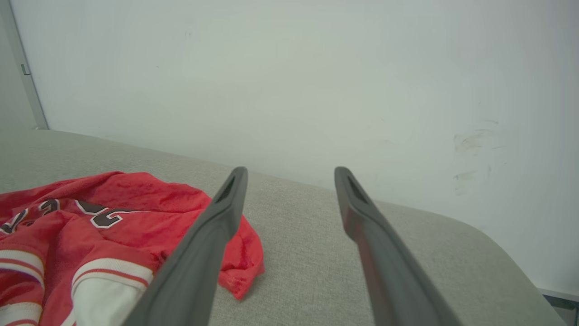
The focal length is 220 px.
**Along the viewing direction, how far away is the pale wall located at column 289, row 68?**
54.5cm

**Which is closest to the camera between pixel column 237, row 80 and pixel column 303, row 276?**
pixel column 303, row 276

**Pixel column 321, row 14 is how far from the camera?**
48.7cm

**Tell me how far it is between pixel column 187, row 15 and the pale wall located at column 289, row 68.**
29.4cm

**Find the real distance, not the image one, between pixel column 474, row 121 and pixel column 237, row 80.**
58.5cm

